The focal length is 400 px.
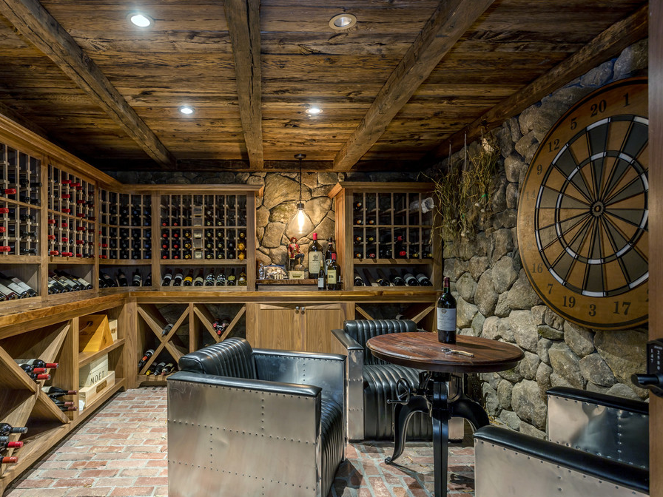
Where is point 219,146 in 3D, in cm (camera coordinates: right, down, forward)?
(-118, -107, 423)

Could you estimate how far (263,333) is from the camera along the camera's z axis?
4.23m

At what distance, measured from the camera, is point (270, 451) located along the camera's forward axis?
6.28 feet

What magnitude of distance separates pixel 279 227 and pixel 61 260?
2.33m

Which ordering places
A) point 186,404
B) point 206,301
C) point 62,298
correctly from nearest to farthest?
point 186,404 → point 62,298 → point 206,301

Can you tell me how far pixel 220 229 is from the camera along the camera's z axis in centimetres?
462

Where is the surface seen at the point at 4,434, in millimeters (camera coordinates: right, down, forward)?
(-1875, 1065, 2302)

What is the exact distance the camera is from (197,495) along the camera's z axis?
6.77ft

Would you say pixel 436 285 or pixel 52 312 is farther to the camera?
pixel 436 285

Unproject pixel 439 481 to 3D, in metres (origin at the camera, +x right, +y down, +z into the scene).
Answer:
(0.54, 1.18, 2.05)

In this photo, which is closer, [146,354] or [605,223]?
[605,223]

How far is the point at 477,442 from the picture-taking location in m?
1.43

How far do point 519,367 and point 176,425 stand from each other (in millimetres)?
2277

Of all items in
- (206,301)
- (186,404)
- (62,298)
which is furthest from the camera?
(206,301)

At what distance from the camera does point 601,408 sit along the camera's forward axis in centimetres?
167

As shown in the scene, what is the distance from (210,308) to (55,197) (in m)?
1.99

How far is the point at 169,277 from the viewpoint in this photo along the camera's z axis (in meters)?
4.45

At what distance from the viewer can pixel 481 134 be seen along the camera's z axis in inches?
130

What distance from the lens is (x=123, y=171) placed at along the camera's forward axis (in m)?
4.87

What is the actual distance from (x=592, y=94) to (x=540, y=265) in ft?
3.36

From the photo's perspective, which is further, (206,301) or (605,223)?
(206,301)

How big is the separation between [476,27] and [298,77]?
1.09 m

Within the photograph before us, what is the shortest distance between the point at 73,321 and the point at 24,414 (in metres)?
0.70
